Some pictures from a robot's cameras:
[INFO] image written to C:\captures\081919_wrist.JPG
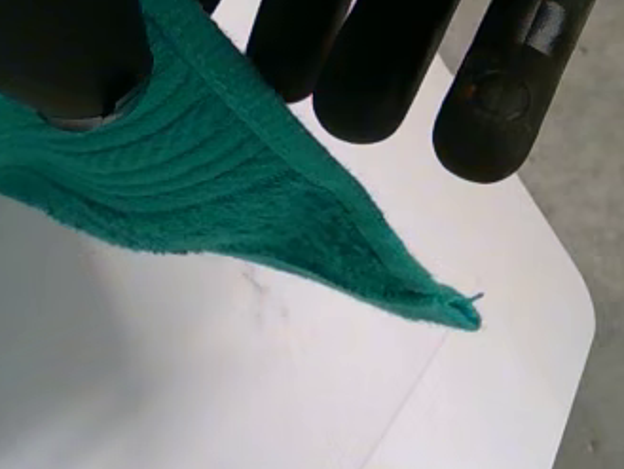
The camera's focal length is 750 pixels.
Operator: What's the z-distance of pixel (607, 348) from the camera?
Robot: Somewhere near 75.7 cm.
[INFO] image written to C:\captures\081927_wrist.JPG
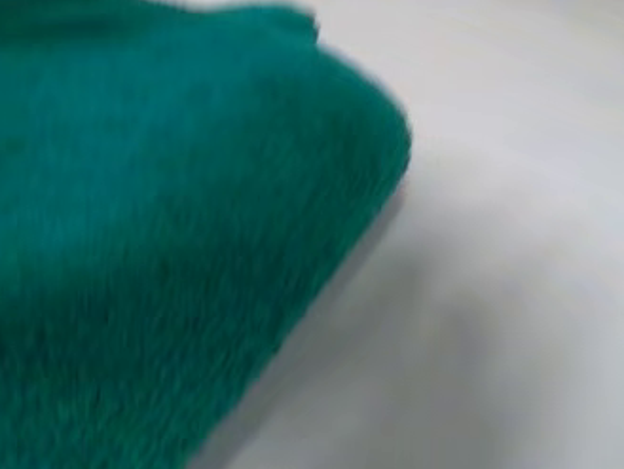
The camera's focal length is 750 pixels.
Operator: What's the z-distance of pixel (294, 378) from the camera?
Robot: Roughly 19.7 cm.
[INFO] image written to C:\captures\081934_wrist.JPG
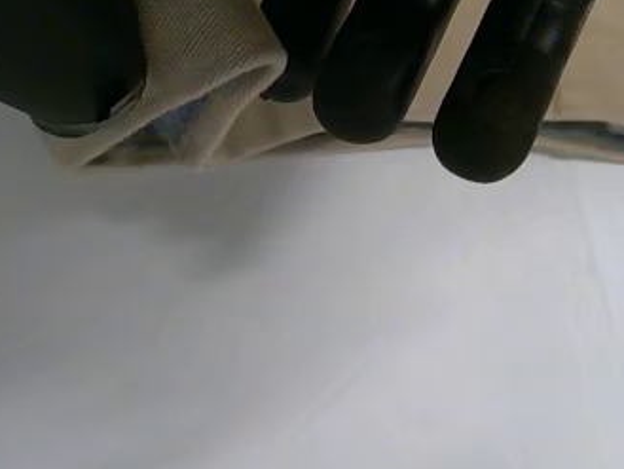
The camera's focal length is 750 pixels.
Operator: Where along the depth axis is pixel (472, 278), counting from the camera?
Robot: 24.6 cm from the camera.
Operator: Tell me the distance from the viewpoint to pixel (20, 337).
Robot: I'd estimate 16.8 cm.
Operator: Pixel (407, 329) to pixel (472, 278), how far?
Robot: approx 3.2 cm
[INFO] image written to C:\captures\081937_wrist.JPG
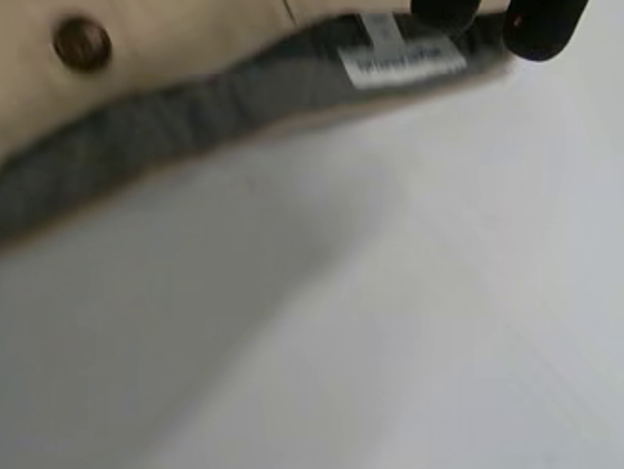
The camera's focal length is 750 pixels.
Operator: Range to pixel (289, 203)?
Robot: 24.8 cm or so.
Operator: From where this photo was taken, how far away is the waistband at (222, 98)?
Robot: The depth is 25.1 cm.
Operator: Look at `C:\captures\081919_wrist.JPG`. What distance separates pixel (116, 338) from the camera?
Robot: Approximately 32.6 cm.
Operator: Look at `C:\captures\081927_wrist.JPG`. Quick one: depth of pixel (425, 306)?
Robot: 23.1 cm, roughly.
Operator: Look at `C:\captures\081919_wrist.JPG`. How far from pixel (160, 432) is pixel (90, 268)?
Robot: Looks like 7.6 cm.
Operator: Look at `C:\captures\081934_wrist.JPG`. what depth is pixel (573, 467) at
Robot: Around 26.1 cm.
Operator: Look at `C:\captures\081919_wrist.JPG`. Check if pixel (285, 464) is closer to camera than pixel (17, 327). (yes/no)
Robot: no
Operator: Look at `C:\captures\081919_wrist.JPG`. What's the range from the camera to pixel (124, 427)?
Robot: It's roughly 31.4 cm from the lens.
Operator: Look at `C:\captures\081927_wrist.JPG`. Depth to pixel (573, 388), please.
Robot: It's about 21.7 cm away.
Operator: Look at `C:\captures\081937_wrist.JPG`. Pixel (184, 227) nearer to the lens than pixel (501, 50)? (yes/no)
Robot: yes
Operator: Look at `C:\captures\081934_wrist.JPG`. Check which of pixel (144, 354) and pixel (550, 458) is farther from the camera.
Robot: Pixel (550, 458).
